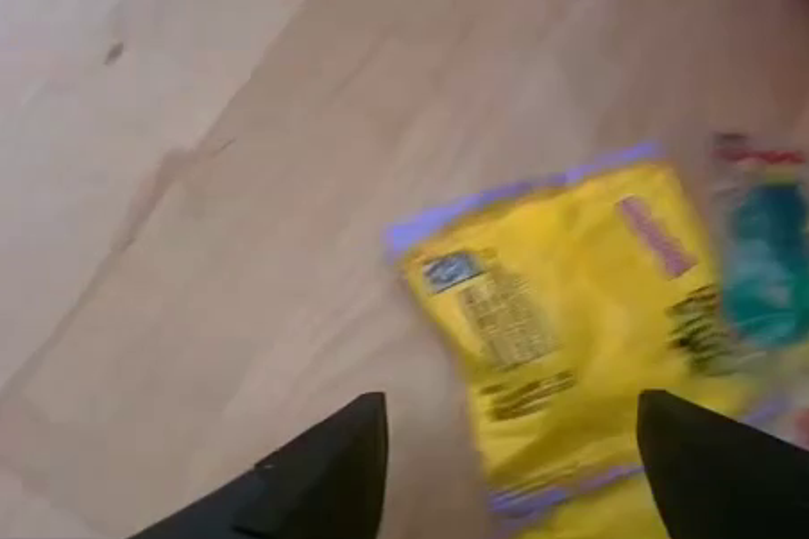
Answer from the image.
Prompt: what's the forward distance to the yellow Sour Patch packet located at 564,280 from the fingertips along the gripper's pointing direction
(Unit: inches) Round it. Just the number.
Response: 2

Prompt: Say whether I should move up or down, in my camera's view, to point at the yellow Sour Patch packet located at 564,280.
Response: up

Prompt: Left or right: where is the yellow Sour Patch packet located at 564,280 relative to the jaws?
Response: right

